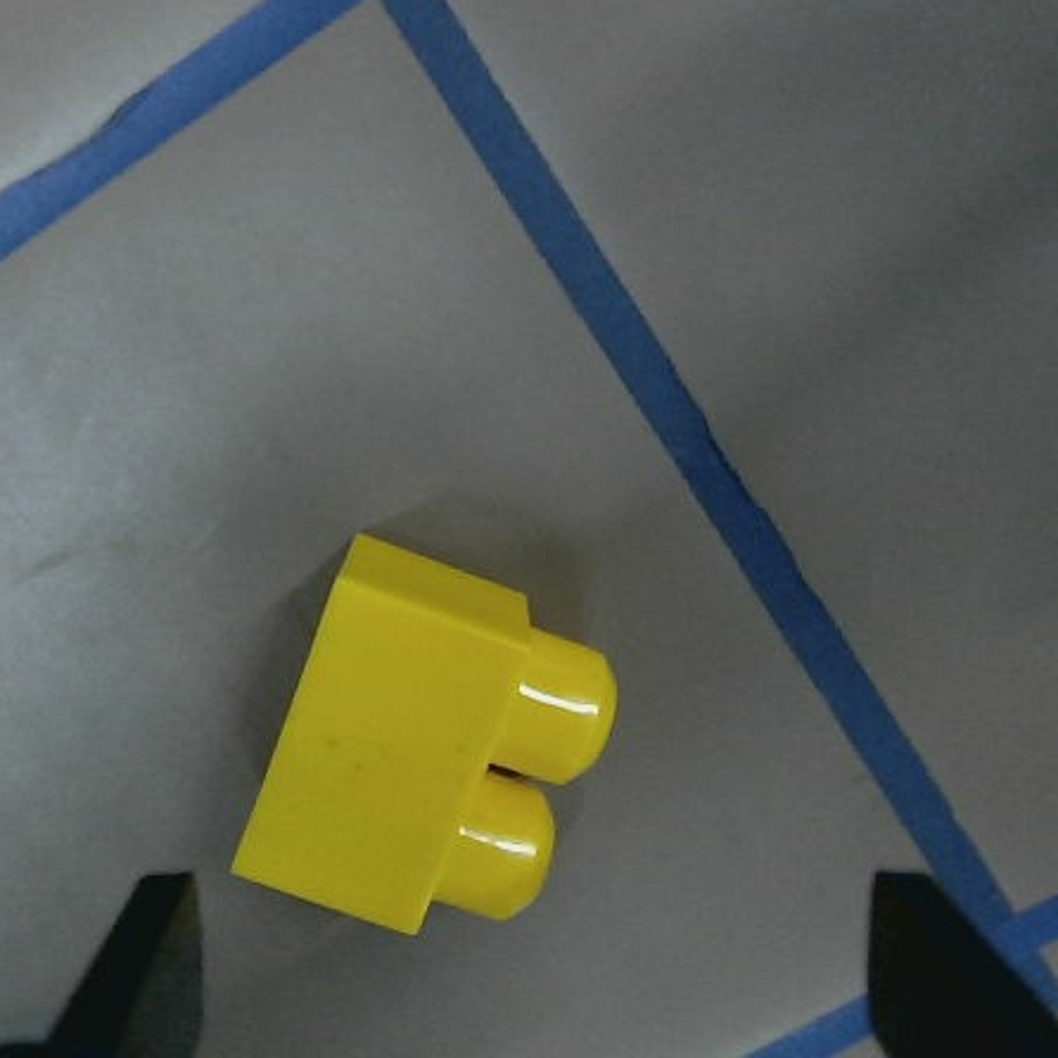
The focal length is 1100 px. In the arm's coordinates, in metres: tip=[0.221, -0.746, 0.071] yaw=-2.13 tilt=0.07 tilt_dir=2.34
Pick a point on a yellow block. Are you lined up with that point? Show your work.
Yellow block: pixel (394, 807)
Where the gripper would land: (529, 760)
Offset right in the picture ≈ -0.025 m
Offset up in the picture ≈ -0.006 m
Picture right, in the arm's axes = (cos(yaw), sin(yaw)) = (cos(-2.13), sin(-2.13)) = (-0.531, -0.848)
Picture up, in the arm's axes = (-sin(yaw), cos(yaw)) = (0.848, -0.531)
Move = offset right · picture right + offset up · picture up = -0.025 · (-0.531, -0.848) + (-0.006) · (0.848, -0.531) = (0.008, 0.024) m
Target = tip + move = (0.221, -0.746) + (0.008, 0.024) = (0.229, -0.722) m
Length of the move = √(0.008² + 0.024²) = 0.025 m
Lined up (within 0.02 m)? 0.025 ≥ 0.02, so no
